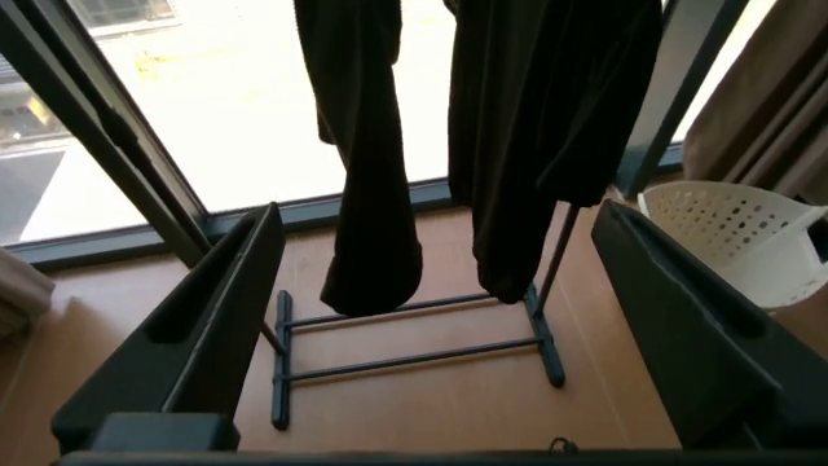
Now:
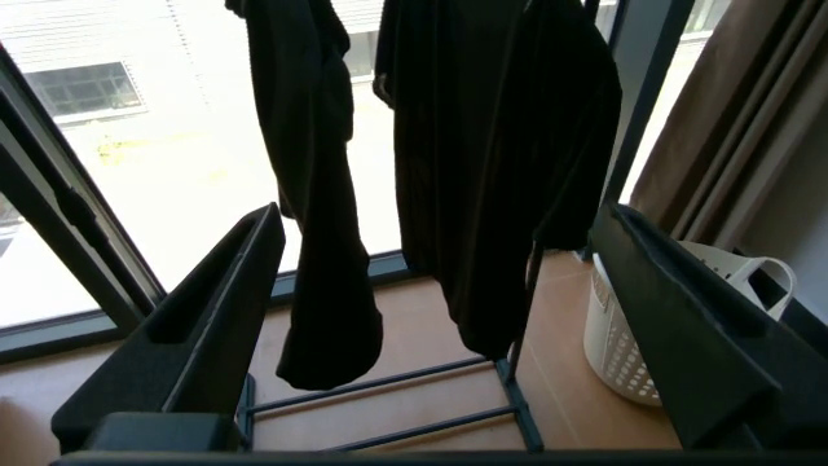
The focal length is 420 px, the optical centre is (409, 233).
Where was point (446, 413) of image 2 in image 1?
[473, 340]
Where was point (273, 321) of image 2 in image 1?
[312, 242]
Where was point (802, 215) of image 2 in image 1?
out of view
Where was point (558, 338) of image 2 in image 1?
[590, 276]
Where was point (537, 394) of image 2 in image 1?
[564, 328]
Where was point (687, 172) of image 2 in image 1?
[758, 108]
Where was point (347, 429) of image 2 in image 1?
[378, 347]
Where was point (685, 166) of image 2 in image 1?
[756, 100]
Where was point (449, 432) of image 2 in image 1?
[475, 358]
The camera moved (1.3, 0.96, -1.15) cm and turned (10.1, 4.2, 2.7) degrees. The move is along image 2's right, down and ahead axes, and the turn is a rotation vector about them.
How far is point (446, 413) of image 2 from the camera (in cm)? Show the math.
In image 1: (473, 340)
Lens distortion: small
With the camera's turn undone = (473, 340) rotated by (-10.1, -4.2, -2.7) degrees = (452, 419)
Shift in x = 452 - 446 = 6 px, too small to triangulate
Depth ≈ 115.4 cm
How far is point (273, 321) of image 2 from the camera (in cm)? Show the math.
In image 1: (312, 242)
Lens distortion: small
With the camera's turn undone = (312, 242) rotated by (-10.1, -4.2, -2.7) degrees = (279, 324)
Shift in x = 279 - 273 = 6 px, too small to triangulate
Depth ≈ 147.8 cm
